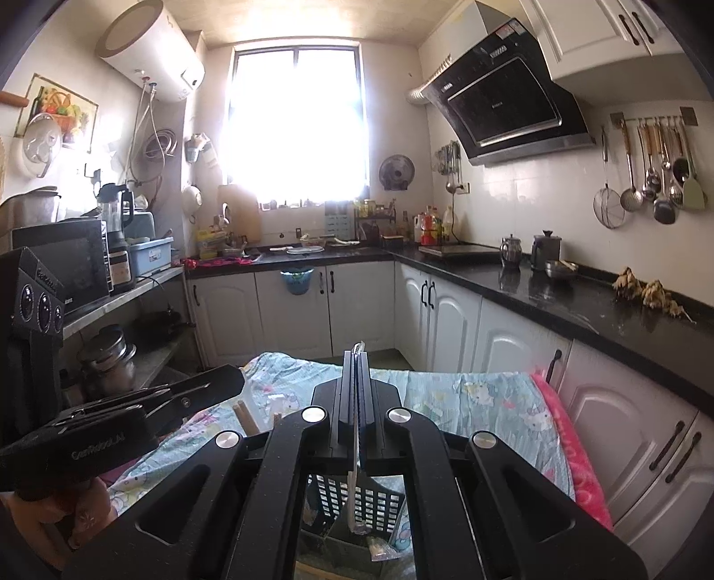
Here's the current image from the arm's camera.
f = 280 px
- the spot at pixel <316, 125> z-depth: 1.89 m
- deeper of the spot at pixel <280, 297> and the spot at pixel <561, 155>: the spot at pixel <280, 297>
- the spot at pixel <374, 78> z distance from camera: 1.81 m
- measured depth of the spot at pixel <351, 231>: 2.04 m
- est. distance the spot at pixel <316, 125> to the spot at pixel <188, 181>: 1.08 m
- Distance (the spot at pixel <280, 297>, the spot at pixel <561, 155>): 1.64 m
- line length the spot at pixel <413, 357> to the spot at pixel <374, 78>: 2.23 m
